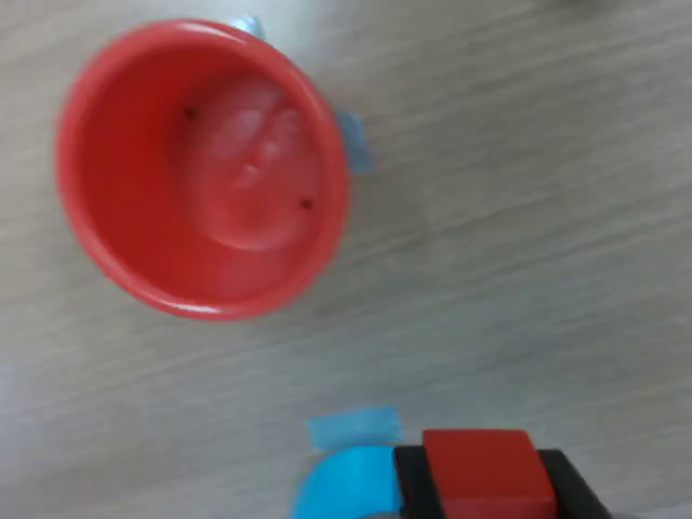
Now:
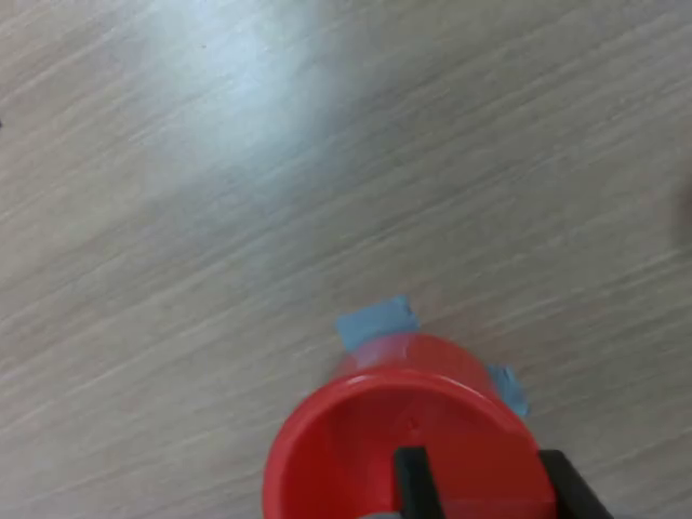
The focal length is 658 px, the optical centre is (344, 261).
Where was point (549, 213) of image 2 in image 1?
out of view
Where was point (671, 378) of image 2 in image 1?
[516, 146]
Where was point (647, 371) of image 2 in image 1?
[493, 135]
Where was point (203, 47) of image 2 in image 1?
out of view
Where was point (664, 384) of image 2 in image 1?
[507, 150]
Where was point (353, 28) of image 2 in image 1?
out of view
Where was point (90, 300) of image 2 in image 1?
out of view
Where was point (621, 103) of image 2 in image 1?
out of view
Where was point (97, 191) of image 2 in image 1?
out of view
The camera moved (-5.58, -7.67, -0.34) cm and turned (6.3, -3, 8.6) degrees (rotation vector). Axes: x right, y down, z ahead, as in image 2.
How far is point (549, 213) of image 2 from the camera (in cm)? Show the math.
Same point in image 1: out of view, so can't triangulate
Estimated depth: about 26.9 cm
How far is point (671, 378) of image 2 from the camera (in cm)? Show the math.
Same point in image 1: (516, 146)
Lens distortion: small
Corrected for the turn = (516, 146) rotated by (-6.3, 3, -8.6) degrees = (536, 191)
Disparity in y = 191 - 378 = -187 px
Pixels from centre = 191 - 261 = -70 px
Depth = (focal length * move down - pixels from centre * move ahead) / disparity = (658 * (-7.67) - (-70) * (-0.34)) / (-187) = (-5046.86 - 23.8) / (-187) = -5070.66 / (-187) = 27.1 cm
